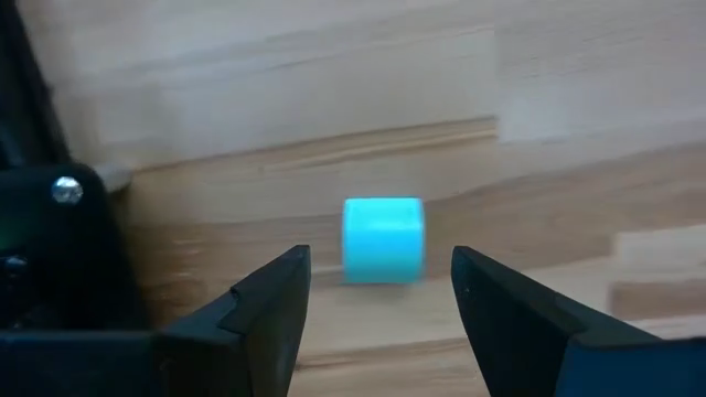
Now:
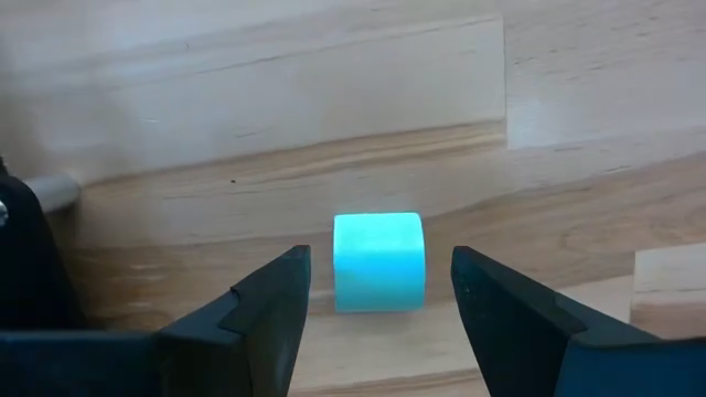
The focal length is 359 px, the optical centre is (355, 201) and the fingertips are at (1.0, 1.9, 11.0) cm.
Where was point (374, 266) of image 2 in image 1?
[379, 241]
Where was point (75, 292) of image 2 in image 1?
[131, 262]
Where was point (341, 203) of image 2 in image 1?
[353, 188]
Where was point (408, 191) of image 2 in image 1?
[412, 178]
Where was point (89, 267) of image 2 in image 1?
[141, 241]
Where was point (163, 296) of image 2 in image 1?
[201, 267]
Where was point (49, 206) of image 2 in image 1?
[108, 189]
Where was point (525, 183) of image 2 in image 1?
[515, 172]
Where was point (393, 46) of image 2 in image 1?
[400, 53]
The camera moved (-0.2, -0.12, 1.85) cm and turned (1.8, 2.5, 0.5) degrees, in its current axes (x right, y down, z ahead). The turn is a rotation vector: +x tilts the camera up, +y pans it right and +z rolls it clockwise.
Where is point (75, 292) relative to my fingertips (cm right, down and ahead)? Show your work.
In image 1: (131, 262)
Lens distortion: small
Corrected for the turn = (131, 262) rotated by (-1.8, -2.5, -0.5) degrees = (108, 278)
Parallax in x = 108 - 75 = 33 px
Pixels from centre = 108 - 355 = -247 px
Depth = (focal length * move right - pixels from centre * move ahead) / parallax = (359 * (-0.2) - (-247) * 1.85) / 33 = (-71.8 - (-456.95)) / 33 = 385.15 / 33 = 11.7 cm
Right of the camera: about -9.3 cm
Down from the camera: about 3.0 cm
Offset = (right, down, depth) - fingertips = (-9.3, 3.0, 11.7) - (1.0, 1.9, 11.0) = (-10.3, 1.1, 0.7) cm
Would closing now pinch that exact spot? no
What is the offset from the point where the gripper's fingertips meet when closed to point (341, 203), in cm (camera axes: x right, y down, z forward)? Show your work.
In image 1: (353, 188)
Lens distortion: small
Corrected for the turn = (353, 188) rotated by (-1.8, -2.5, -0.5) degrees = (337, 199)
Parallax in x = 337 - 341 = -4 px, too small to triangulate
Depth by eye: about 12.4 cm
Right of the camera = (x - centre x) * depth / focal length = (341 - 355) * 12.4 / 359 = -0.5 cm
Down from the camera = (y - centre y) * depth / focal length = (203 - 201) * 12.4 / 359 = 0.1 cm
Offset = (right, down, depth) - fingertips = (-0.5, 0.1, 12.4) - (1.0, 1.9, 11.0) = (-1.5, -1.8, 1.4) cm
Would closing now pinch that exact spot? no
